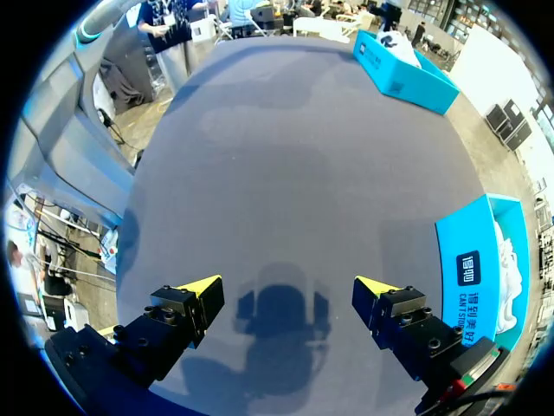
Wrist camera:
Which is the more distant of pixel (372,254) and pixel (160,86)? Tell me briefly. Answer: Looks like pixel (160,86).
Any idea how far pixel (372,254) is from pixel (160,86) in millimeters? Tell me briefly. Answer: That's roughly 3015 millimetres.
Estimate the distance from the camera to pixel (203,318). Use millimeters. Tell me briefly. Answer: That's 78 millimetres.
Is pixel (326,143) or pixel (408,256) the nearer one? Tell me briefly. Answer: Closer: pixel (408,256)
What's the range from the camera to pixel (444,197) in millimeters? Tell me briefly. Answer: It's 302 millimetres away.
Estimate depth: pixel (325,351). Use millimeters. Tell me briefly. Answer: Somewhere near 208 millimetres.
Can you estimate how far pixel (203,318) is from pixel (326,143) in millimeters? Tell me briefly. Answer: I'd say 339 millimetres.
